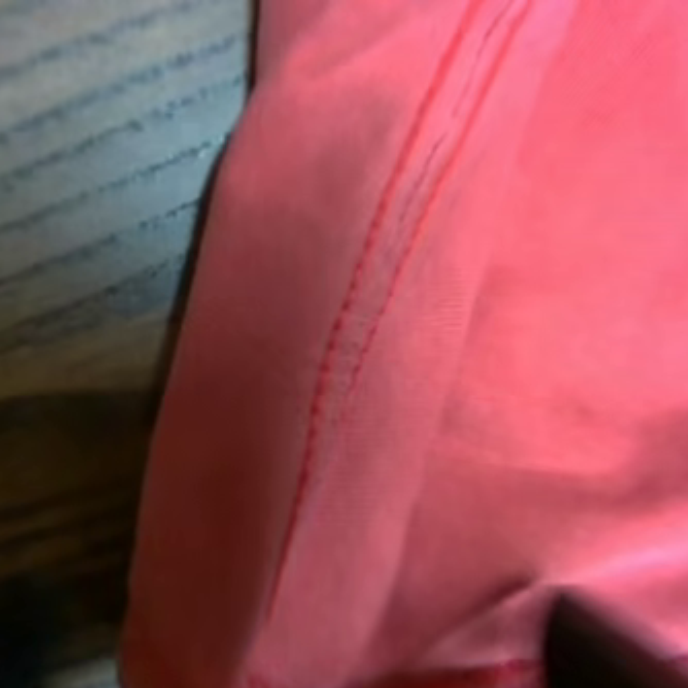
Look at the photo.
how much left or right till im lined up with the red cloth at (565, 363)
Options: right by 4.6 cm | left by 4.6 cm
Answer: right by 4.6 cm
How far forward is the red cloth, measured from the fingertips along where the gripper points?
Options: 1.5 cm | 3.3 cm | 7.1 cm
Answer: 3.3 cm
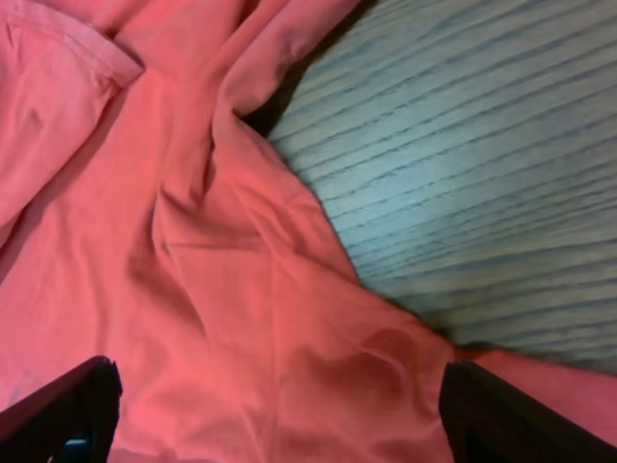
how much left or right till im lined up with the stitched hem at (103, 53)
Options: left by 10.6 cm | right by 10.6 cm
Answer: left by 10.6 cm
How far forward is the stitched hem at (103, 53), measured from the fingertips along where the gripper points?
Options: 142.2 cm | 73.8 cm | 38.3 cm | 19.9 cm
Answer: 19.9 cm
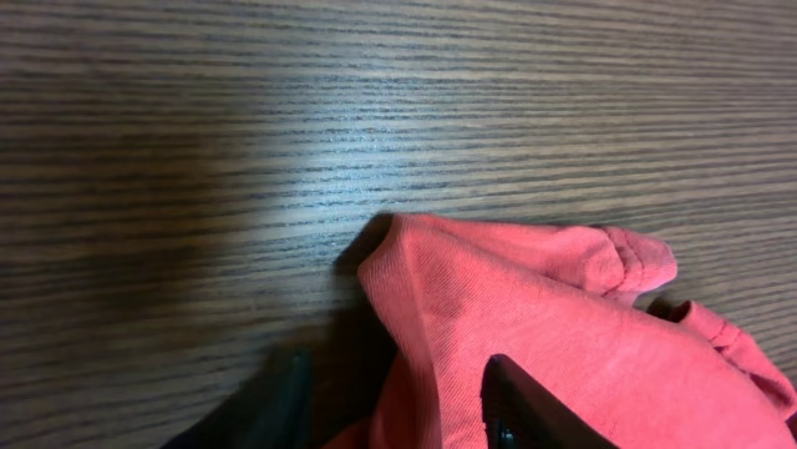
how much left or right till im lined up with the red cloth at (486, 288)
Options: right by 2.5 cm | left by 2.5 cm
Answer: right by 2.5 cm
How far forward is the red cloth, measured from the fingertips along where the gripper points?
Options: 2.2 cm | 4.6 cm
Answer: 2.2 cm
